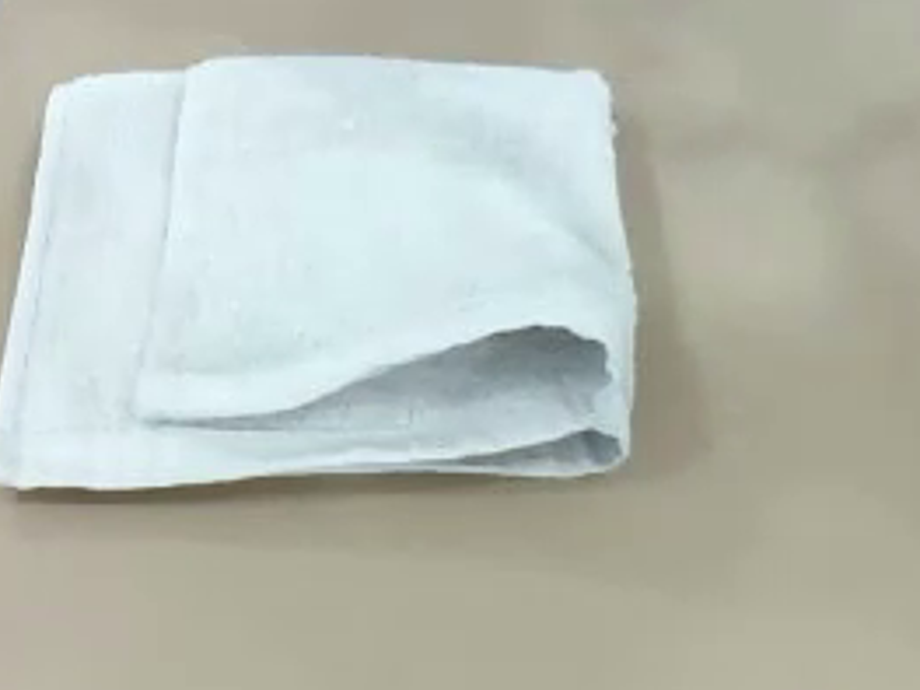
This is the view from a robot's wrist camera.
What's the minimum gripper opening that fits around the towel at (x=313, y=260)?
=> 8.1 in
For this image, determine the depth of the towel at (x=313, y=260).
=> 16.8 in
